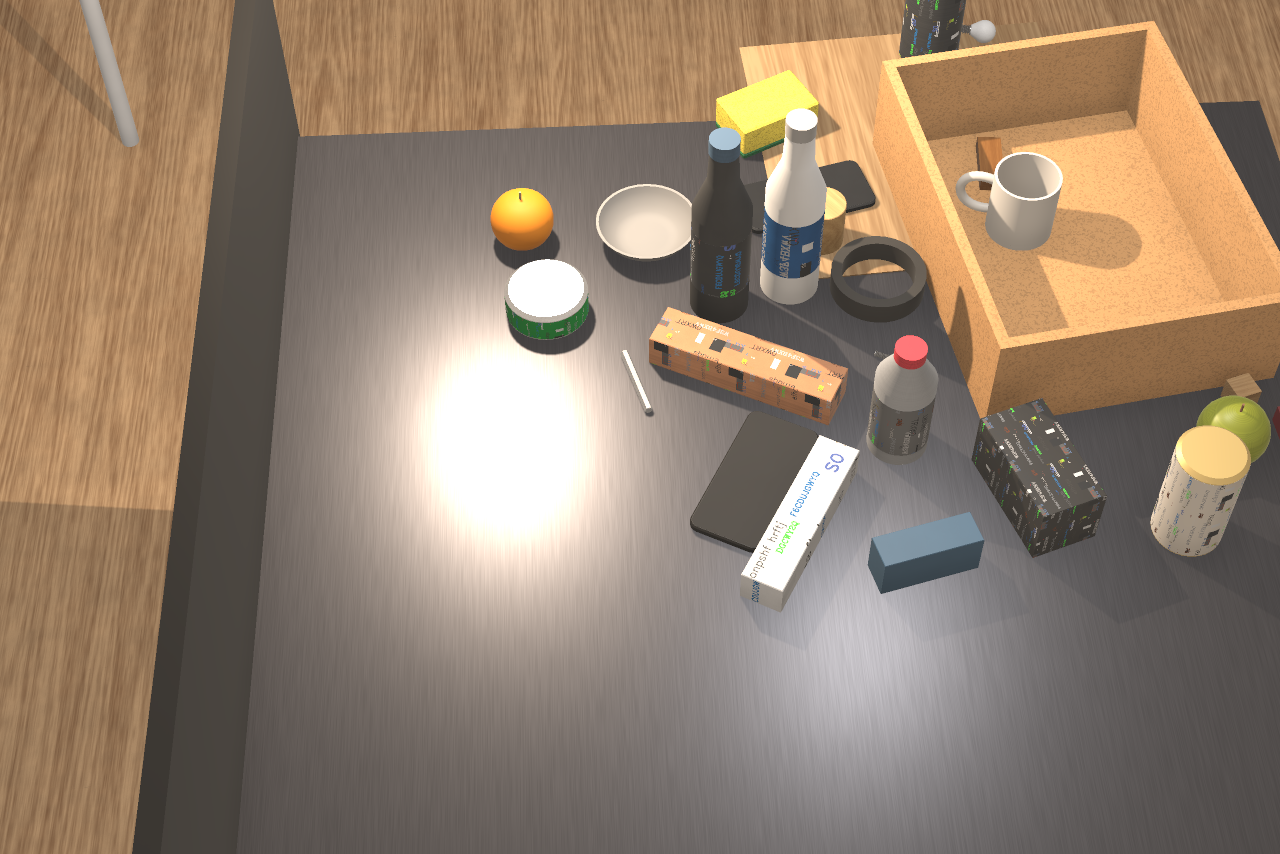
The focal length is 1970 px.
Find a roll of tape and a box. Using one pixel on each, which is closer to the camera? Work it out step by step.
Roll of tape: pixel (879, 252), depth ≈ 204.8 cm
Box: pixel (799, 524), depth ≈ 181.2 cm
Compare the depths: 181.2 < 204.8
Closer to the camera: box
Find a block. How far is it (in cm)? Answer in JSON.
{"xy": [988, 157], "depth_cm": 212.2}
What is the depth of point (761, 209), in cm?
209.0
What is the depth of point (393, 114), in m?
3.293
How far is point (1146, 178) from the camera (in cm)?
212.0
